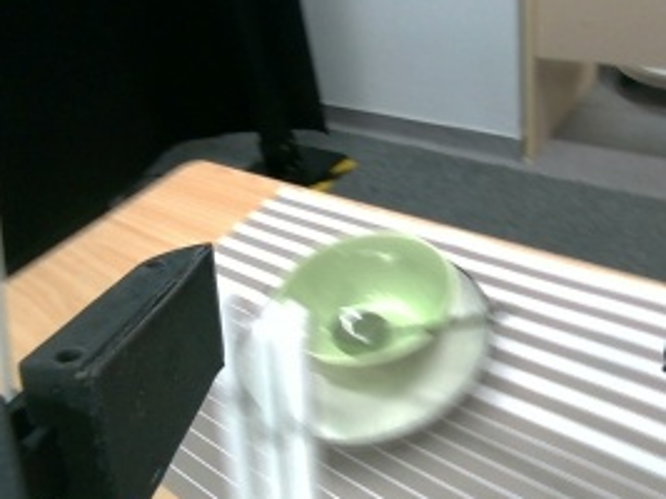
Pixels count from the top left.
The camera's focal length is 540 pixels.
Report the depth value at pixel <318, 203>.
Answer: Approximately 1.9ft
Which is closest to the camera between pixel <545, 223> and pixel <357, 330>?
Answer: Pixel <357, 330>
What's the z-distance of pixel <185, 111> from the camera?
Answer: Approximately 5.8ft
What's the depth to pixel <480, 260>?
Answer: Approximately 1.5ft
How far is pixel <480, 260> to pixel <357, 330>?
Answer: Approximately 0.5ft
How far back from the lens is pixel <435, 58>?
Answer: Approximately 5.2ft
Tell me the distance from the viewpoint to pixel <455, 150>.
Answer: Approximately 5.6ft
